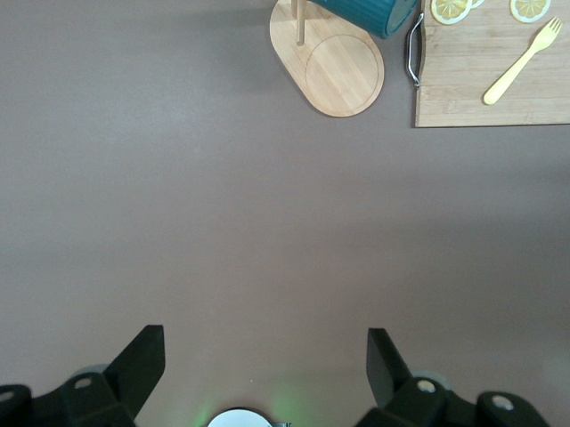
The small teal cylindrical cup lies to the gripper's right.
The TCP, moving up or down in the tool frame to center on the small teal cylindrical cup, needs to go 23 centimetres up.
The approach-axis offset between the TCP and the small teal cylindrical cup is 17 centimetres.
